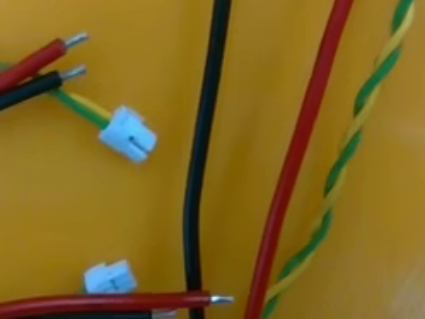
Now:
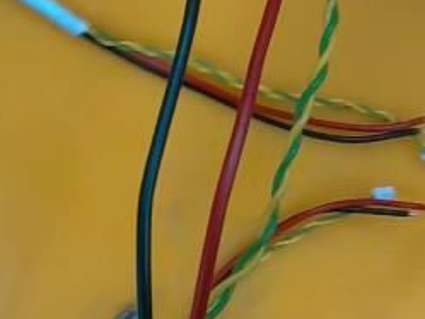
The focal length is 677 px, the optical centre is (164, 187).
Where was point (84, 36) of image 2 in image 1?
out of view
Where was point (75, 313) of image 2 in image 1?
out of view
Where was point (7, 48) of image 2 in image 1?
out of view
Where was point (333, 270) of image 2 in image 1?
out of view
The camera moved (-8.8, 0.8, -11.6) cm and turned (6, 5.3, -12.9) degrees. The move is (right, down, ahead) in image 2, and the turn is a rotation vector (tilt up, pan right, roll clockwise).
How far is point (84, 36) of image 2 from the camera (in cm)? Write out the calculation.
Same point in image 1: out of view, so can't triangulate
Depth: about 18.2 cm
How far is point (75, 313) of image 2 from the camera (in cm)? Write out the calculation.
Same point in image 1: out of view, so can't triangulate
Depth: about 20.2 cm
